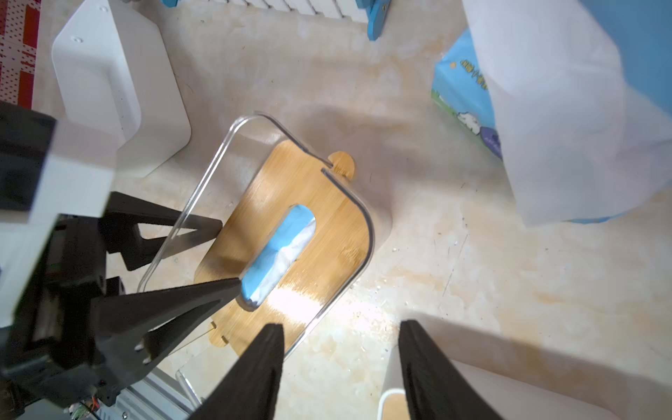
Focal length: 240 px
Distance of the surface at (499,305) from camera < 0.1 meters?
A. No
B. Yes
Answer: A.
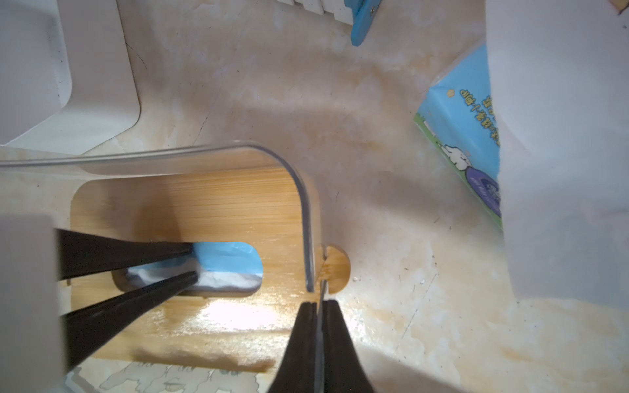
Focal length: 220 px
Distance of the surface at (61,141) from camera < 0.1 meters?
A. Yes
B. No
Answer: B.
